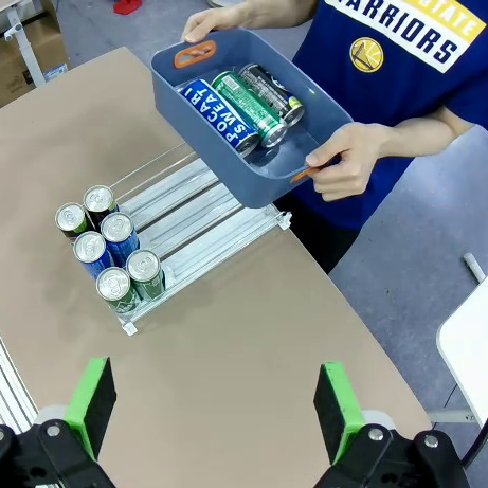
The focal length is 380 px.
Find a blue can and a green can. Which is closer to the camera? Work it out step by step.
Blue can: at (217, 111), depth ≈ 51.2 cm
Green can: at (144, 269), depth ≈ 56.7 cm
Compare the depths: 51.2 < 56.7
Closer: blue can
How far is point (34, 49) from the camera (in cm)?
161.0
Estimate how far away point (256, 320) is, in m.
0.689
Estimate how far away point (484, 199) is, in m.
1.860
